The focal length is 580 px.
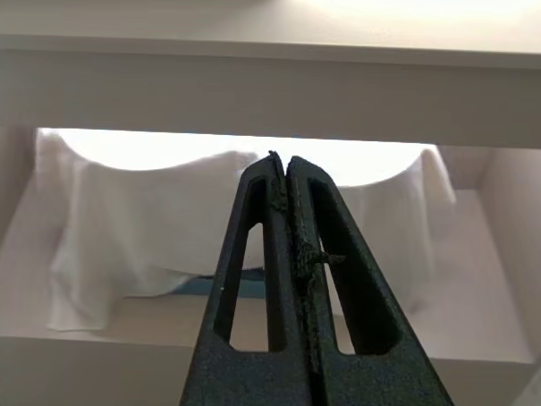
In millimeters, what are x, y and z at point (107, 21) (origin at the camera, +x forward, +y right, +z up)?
(473, -134, 149)

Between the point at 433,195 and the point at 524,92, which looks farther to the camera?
the point at 433,195

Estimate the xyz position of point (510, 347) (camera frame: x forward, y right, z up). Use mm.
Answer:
(870, 349, -211)

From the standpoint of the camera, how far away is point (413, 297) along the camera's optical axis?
0.877 m

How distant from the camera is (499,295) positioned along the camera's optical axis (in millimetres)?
929

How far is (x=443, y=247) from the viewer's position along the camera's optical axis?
98.3 centimetres

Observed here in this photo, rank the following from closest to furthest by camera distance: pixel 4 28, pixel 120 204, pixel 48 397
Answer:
1. pixel 4 28
2. pixel 120 204
3. pixel 48 397

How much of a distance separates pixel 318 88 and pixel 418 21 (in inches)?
3.93

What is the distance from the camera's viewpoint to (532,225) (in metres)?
0.868

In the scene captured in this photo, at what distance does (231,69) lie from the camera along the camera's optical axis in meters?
0.485

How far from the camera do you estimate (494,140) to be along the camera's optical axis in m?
0.546

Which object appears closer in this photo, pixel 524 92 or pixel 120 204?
pixel 524 92

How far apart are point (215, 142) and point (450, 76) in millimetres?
337

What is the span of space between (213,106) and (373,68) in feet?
0.461

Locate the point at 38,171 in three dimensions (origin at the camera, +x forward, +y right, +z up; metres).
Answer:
(0.841, -0.342, 0.047)

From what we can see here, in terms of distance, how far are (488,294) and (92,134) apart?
0.640m

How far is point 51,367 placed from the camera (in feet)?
2.883

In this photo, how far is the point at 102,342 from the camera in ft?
2.710

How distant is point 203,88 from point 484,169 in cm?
70.0

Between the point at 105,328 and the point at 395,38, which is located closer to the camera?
the point at 395,38

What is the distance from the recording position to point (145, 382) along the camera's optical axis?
906 mm

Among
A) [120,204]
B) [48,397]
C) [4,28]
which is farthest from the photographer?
[48,397]

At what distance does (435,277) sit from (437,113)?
47.6 cm
